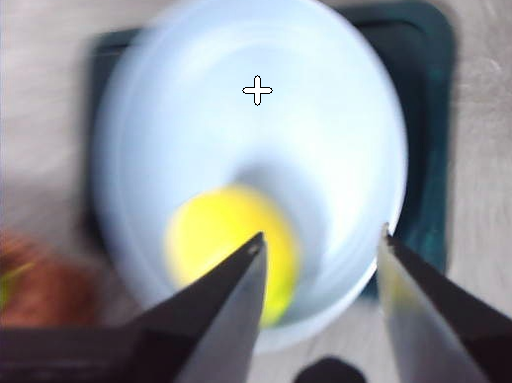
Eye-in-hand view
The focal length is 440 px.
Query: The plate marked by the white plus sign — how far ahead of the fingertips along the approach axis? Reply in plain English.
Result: Along the gripper's pointing direction, the plate marked by the white plus sign lies ahead of the fingertips by 155 mm.
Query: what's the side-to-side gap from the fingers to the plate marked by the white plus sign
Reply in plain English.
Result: The lateral move that lines the hand up with the plate marked by the white plus sign is 39 mm to the left.
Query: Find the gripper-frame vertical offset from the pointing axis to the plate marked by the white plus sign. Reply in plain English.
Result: The TCP, moving up or down in the tool frame to center on the plate marked by the white plus sign, needs to go 14 mm up.
